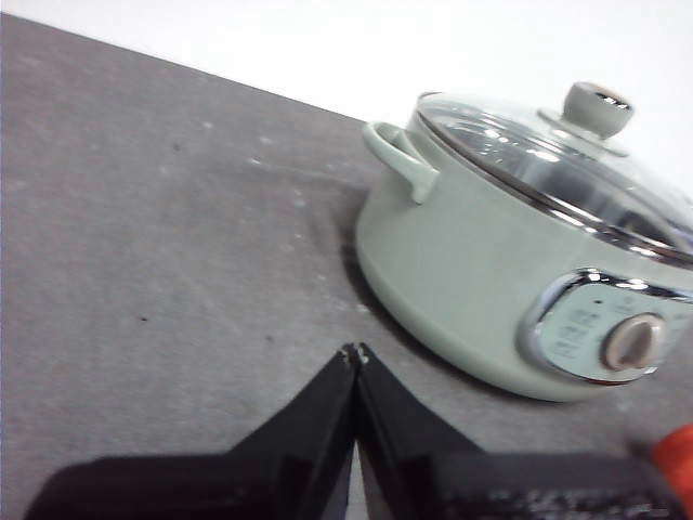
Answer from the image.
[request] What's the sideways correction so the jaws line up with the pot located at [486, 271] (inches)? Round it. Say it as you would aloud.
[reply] Three inches to the right
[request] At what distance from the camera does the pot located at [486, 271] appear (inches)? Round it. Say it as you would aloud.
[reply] Twelve inches
